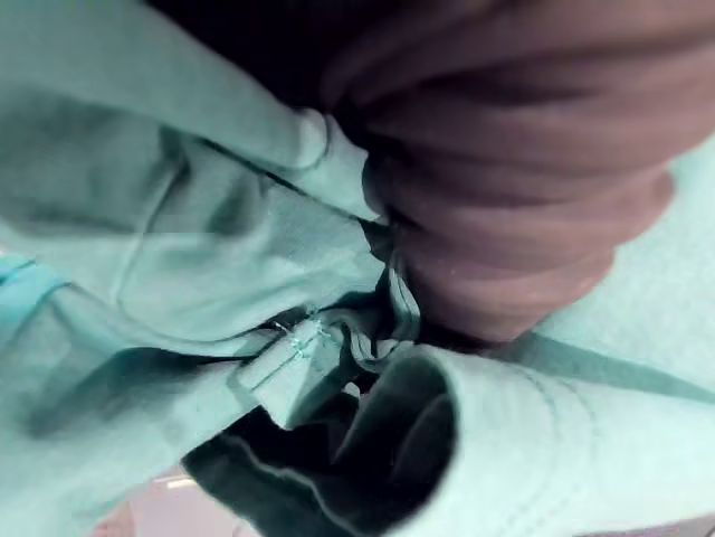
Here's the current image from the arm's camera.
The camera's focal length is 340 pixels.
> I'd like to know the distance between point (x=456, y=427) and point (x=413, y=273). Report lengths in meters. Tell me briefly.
Approximately 0.035 m.
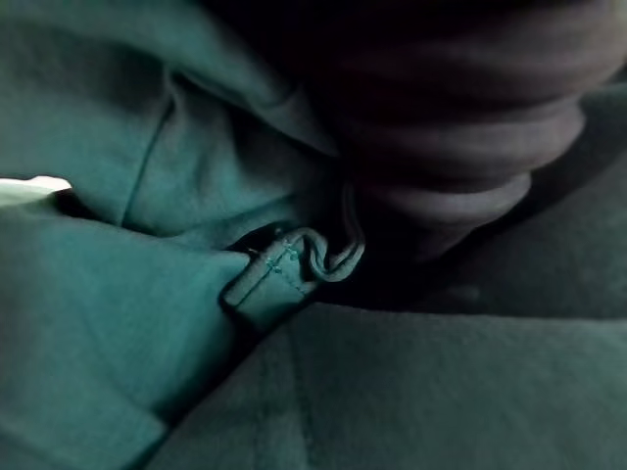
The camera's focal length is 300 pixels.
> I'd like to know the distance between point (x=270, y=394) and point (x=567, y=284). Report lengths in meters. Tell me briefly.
Approximately 0.082 m.
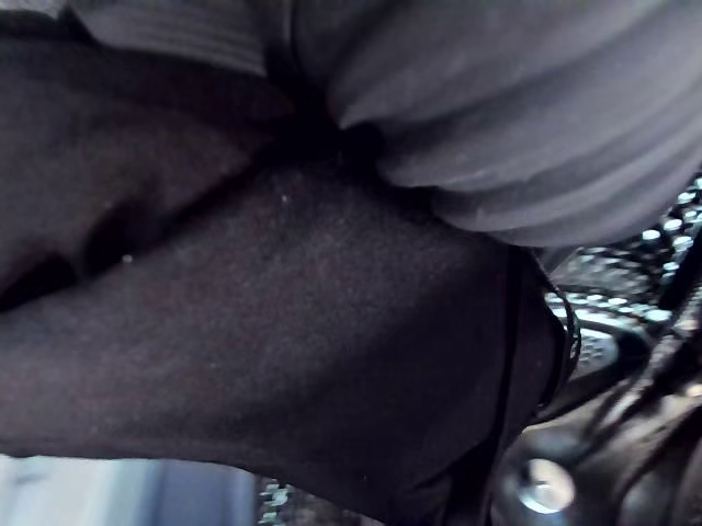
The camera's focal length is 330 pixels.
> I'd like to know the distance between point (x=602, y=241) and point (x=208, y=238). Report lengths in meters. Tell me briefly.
Approximately 0.081 m.
